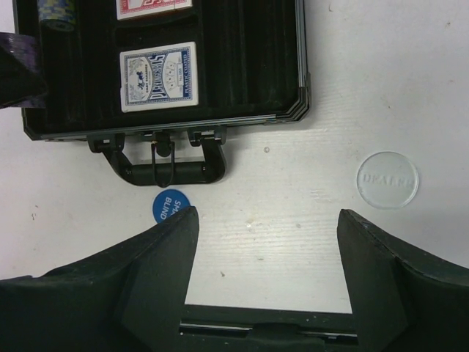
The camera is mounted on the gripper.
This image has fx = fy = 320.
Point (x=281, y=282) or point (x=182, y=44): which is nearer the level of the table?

It's point (x=281, y=282).

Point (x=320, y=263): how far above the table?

Its height is 0.0 cm.

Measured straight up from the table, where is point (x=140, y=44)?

It's 2.3 cm up.

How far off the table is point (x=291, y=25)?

It's 3.9 cm up.

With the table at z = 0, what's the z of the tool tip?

The drop is 18.7 cm.

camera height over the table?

It's 33.0 cm up.

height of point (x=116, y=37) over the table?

Its height is 2.4 cm.

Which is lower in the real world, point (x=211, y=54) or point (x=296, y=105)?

It's point (x=211, y=54).

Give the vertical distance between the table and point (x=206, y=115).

It's 4.1 cm up.

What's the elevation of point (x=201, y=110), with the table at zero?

It's 3.7 cm up.

